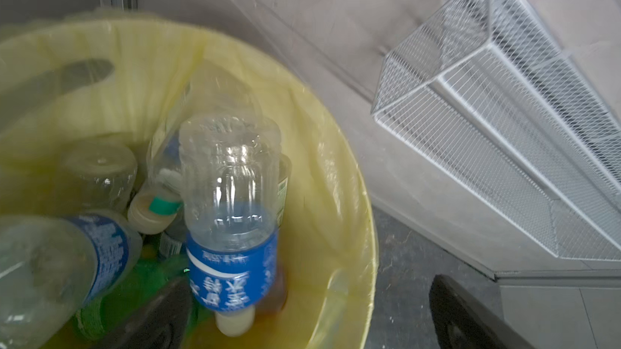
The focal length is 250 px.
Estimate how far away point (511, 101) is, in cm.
33.8
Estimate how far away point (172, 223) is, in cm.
25.6
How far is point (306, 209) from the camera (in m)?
0.272
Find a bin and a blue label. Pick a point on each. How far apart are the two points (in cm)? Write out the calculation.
Bin: at (84, 77), depth ~ 17.4 cm
Blue label: at (103, 231), depth ~ 17.2 cm
Gap across the image ~ 10.1 cm
Depth gap = 17.4 - 17.2 = 0.2 cm
Straight-line distance = sqrt(gap across the image**2 + depth gap**2) = sqrt(10.1**2 + 0.2**2) = 10.1 cm
